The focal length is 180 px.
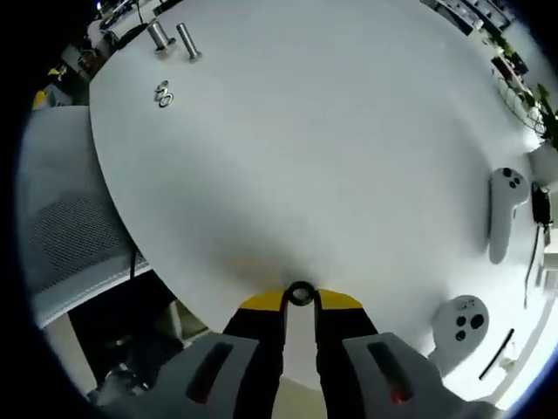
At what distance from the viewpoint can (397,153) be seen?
0.437 ft

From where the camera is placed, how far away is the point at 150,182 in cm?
12.8

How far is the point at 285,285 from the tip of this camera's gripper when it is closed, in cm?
1.8

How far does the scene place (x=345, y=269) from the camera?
0.405 ft

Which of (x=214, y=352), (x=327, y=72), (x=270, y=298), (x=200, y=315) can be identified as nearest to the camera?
(x=214, y=352)

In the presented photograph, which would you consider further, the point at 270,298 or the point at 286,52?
the point at 286,52

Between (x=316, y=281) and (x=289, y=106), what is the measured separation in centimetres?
13.7

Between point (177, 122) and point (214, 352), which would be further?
point (177, 122)

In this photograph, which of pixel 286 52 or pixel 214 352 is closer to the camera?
pixel 214 352

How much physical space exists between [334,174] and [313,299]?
0.297 ft

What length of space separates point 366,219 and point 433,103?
0.17 metres

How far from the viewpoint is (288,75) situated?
0.458 feet

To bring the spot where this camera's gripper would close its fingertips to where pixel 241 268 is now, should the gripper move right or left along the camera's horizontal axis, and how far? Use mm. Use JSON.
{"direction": "left", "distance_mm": 47}

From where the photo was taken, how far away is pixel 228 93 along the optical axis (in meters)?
0.14

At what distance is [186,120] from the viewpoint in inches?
5.28

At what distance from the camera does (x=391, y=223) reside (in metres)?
0.13

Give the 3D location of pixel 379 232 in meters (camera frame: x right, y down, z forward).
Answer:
(0.065, 0.017, 0.126)

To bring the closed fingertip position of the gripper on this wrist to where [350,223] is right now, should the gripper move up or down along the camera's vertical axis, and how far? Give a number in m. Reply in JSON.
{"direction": "up", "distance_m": 0.046}

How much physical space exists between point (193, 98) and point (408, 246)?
0.24 metres

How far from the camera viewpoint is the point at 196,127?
0.437ft

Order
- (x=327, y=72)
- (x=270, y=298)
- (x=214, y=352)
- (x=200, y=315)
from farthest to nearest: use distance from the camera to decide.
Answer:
(x=327, y=72) → (x=200, y=315) → (x=270, y=298) → (x=214, y=352)

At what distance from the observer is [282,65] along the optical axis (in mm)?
141

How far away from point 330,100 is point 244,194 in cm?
10.6

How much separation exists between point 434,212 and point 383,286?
0.264 ft

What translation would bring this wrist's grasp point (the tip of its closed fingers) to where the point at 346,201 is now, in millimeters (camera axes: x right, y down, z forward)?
(27, -61, 1)

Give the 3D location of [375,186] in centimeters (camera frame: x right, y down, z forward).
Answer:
(6.3, -1.8, 13.0)

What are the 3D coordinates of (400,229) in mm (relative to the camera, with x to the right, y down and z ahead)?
(85, 15, 127)
